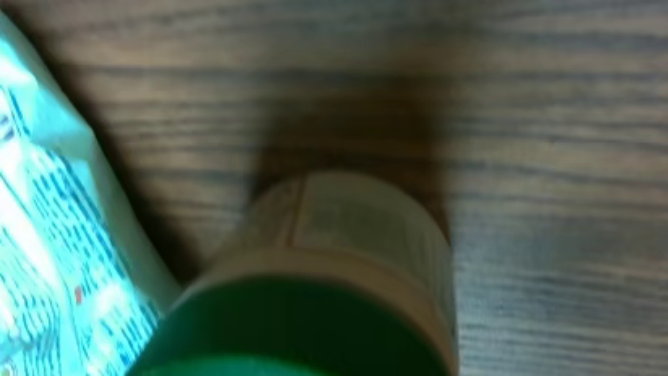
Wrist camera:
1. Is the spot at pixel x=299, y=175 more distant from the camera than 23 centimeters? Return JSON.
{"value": false}
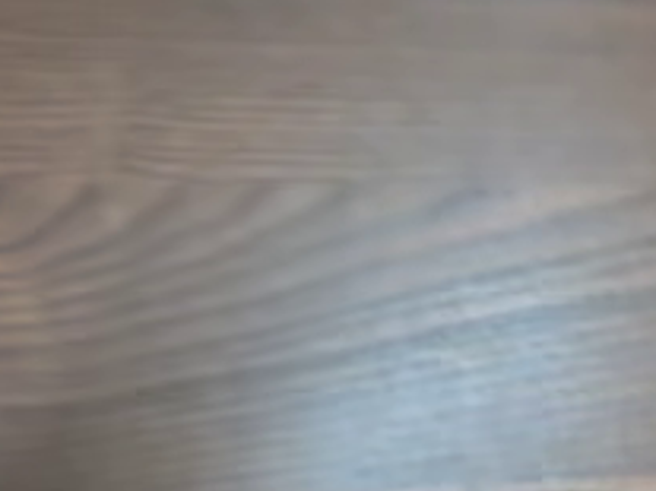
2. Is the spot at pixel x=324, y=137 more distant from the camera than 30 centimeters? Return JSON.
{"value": true}
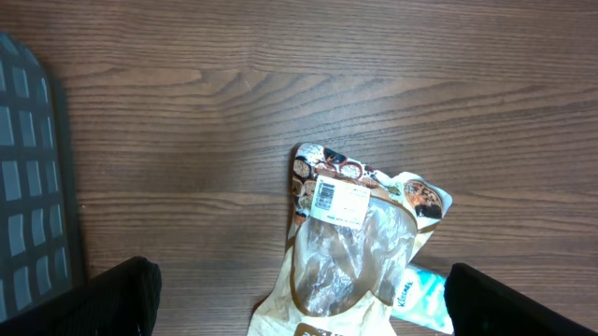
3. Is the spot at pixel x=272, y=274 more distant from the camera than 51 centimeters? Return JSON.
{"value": false}
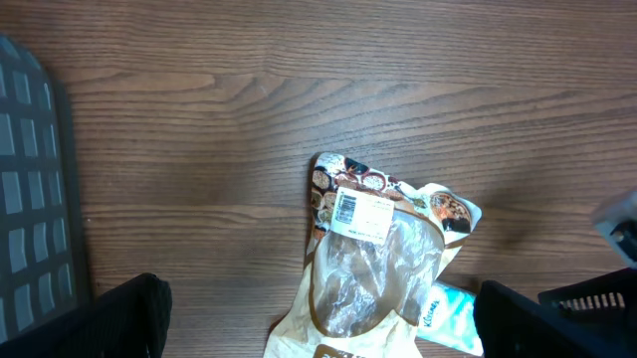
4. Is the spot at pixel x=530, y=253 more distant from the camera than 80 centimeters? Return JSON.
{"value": false}
